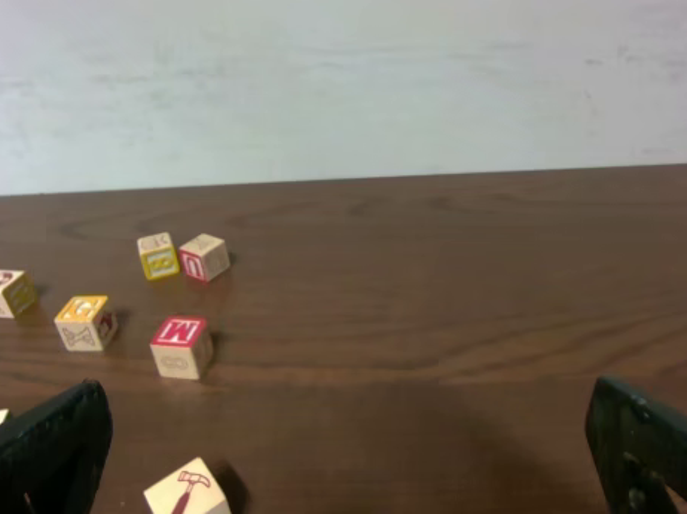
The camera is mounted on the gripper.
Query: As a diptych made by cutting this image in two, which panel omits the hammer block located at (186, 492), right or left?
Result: right
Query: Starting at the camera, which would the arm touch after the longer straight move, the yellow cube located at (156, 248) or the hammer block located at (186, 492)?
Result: the yellow cube
